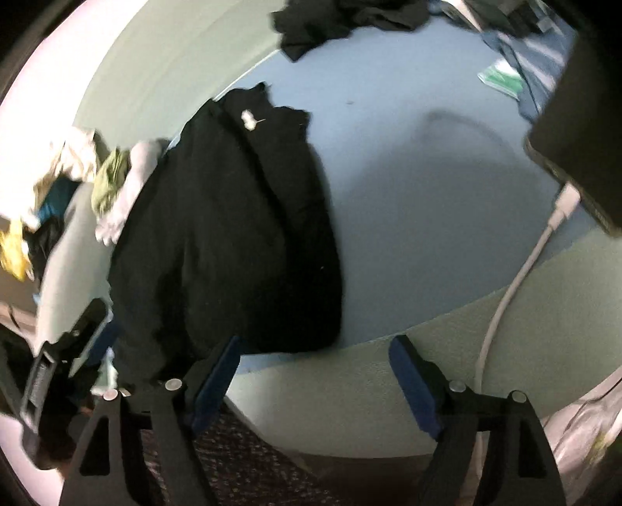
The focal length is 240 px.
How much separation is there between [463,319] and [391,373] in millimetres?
48

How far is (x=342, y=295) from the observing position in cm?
14.1

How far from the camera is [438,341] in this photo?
0.100 meters

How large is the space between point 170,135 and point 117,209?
25.2 centimetres

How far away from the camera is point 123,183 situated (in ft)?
1.407

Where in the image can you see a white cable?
(517, 280)

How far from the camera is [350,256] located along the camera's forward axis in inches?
5.43

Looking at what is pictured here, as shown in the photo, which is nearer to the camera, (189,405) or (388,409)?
(189,405)

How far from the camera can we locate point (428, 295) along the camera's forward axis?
4.23 inches

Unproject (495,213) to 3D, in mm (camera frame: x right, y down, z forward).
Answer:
(92, -28, 90)

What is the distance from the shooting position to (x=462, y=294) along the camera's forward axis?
97mm

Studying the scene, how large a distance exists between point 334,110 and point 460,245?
6.05 inches

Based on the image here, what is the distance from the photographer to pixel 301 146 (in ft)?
0.602

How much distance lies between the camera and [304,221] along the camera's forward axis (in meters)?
0.165

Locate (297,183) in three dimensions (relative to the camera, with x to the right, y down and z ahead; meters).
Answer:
(-0.010, -0.065, 0.175)

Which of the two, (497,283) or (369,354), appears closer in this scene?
(497,283)

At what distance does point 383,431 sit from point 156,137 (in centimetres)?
76.7

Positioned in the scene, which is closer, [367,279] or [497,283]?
[497,283]
